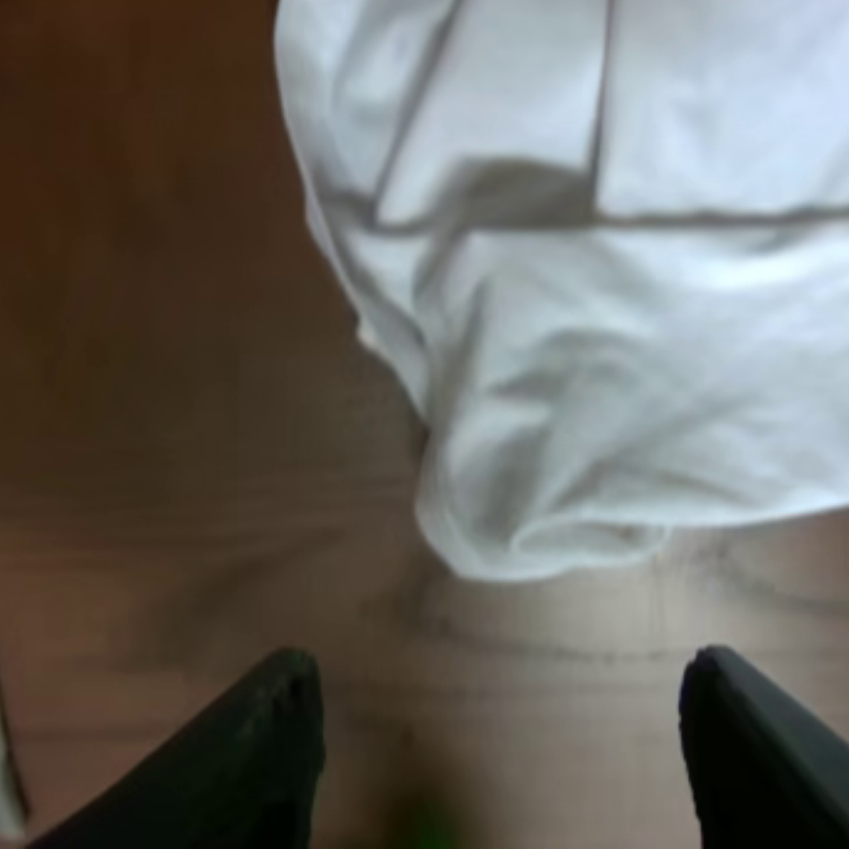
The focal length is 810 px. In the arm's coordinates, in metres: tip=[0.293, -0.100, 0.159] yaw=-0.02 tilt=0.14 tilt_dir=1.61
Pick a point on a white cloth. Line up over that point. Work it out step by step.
White cloth: at (803, 233)
Spot straight below the gripper: (508, 346)
Gap right in the image: about 0.088 m
Gap up in the image: about 0.037 m
Image right, in the arm's axes = (cos(yaw), sin(yaw)) = (cos(-0.02), sin(-0.02)) = (1.000, -0.020)
Image up, in the arm's axes = (-sin(yaw), cos(yaw)) = (0.020, 1.000)
Move = gap right * image right + gap up * image up = 0.088 * (1.000, -0.020) + 0.037 * (0.020, 1.000) = (0.089, 0.035) m
Target = tip + move = (0.293, -0.100) + (0.089, 0.035) = (0.382, -0.065) m
Distance to move = sqrt(0.089^2 + 0.035^2) = 0.096 m
Lined up before moving (within 0.02 m)? 0.096 >= 0.02, so no
